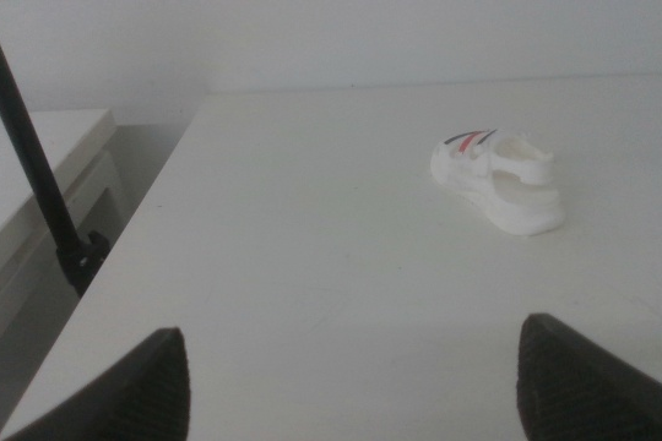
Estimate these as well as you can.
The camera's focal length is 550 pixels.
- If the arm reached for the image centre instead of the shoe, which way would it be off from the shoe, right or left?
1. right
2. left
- 2
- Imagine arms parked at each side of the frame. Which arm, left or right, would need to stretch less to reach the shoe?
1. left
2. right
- 2
